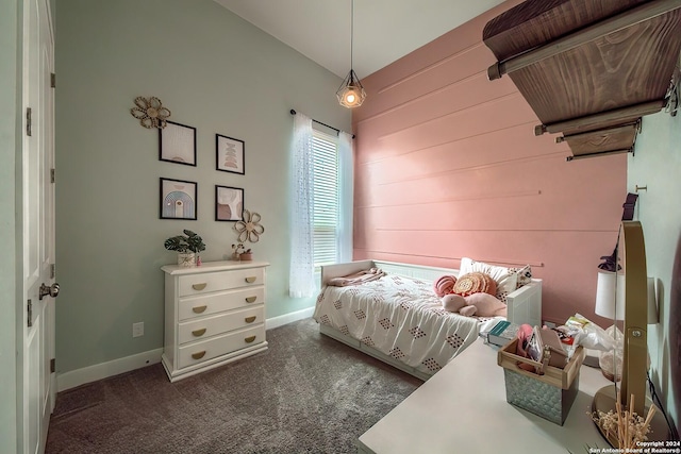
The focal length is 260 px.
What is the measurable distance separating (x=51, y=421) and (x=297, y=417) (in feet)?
4.79

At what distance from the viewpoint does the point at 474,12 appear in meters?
2.76

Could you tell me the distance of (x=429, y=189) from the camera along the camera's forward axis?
3246 mm

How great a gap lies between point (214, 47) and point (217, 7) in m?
0.41

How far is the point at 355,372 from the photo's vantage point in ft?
6.99

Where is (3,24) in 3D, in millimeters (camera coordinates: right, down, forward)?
(-965, -579, 749)

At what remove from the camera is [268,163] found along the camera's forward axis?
10.1 feet

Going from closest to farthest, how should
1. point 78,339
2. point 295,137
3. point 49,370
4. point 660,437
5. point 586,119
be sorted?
point 660,437, point 586,119, point 49,370, point 78,339, point 295,137

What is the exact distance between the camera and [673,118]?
0.67m

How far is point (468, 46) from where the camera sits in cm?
288

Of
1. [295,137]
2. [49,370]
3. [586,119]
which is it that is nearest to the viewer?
[586,119]

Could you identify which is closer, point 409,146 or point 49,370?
point 49,370

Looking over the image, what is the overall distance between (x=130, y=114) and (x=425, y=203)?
309 centimetres

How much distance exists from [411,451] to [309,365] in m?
1.86

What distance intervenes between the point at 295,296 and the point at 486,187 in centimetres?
251

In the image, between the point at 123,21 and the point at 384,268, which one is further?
the point at 384,268

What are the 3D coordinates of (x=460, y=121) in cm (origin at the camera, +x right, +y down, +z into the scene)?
(136, -120, 298)

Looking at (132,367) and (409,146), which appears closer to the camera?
(132,367)

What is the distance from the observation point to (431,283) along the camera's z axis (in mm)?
3035

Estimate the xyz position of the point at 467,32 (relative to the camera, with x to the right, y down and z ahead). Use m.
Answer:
(1.40, -2.14, 2.88)

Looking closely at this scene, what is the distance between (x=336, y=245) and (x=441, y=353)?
7.21 feet

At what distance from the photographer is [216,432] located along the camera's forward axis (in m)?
1.51

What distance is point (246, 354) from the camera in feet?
7.80
